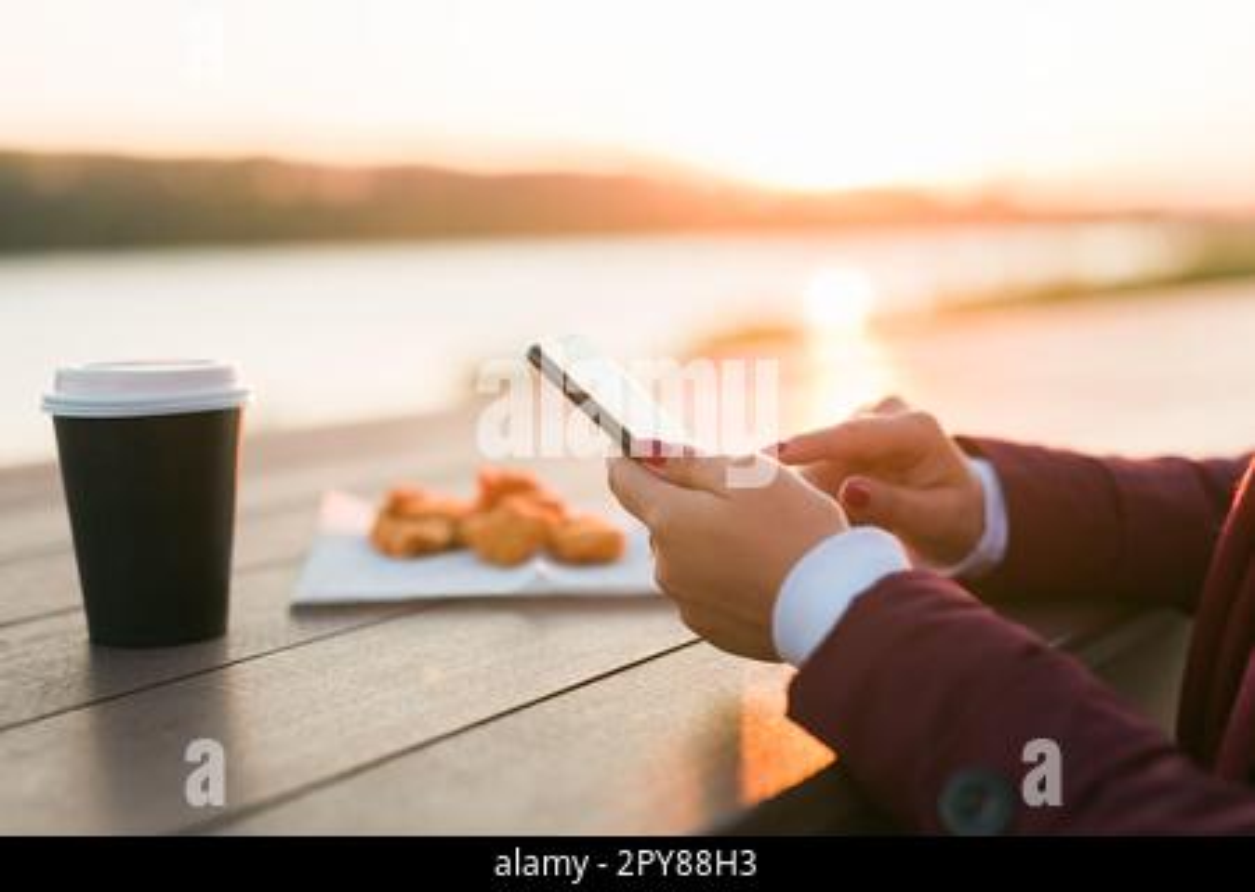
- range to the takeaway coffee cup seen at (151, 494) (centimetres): 89.9
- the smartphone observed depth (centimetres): 86.1
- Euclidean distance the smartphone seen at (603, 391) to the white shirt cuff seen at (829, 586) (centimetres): 14.0
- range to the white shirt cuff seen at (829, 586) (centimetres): 77.7
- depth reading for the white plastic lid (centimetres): 89.0
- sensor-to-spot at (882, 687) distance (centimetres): 74.2
